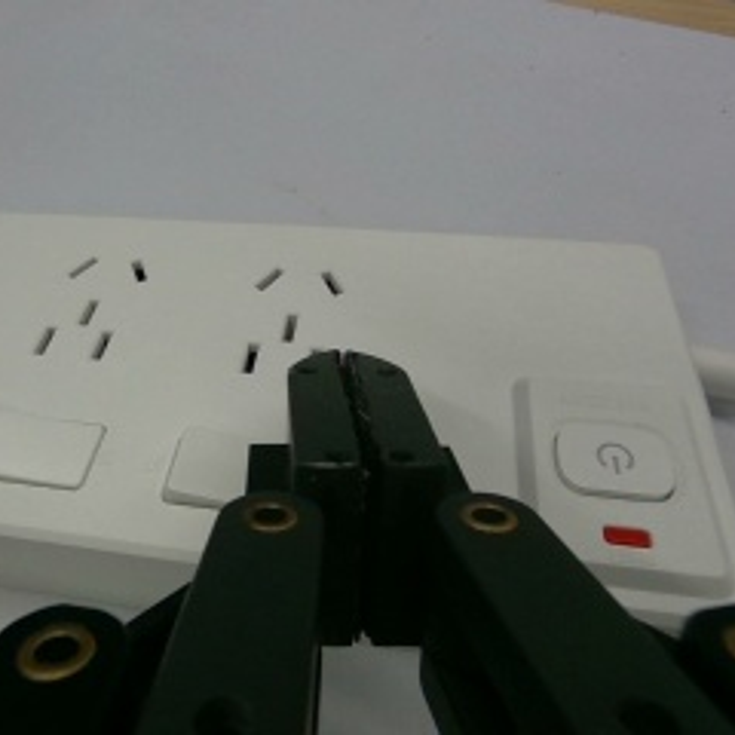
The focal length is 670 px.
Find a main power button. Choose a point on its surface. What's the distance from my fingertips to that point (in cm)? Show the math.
Where the fingertips would meet: at (335, 418), depth ≈ 11.2 cm
Main power button: at (610, 454), depth ≈ 10.7 cm
Forward = object depth - fingertip depth = 10.7 - 11.2 = -0.5 cm
Right of the fingertips ≈ 4.4 cm
Down from the fingertips ≈ 0.6 cm
Straight-line distance = sqrt(forward^2 + right^2 + down^2) = sqrt((-0.5)^2 + 4.4^2 + 0.6^2) = 4.5 cm
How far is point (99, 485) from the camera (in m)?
0.113
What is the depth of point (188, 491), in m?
0.111
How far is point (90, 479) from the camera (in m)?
0.114
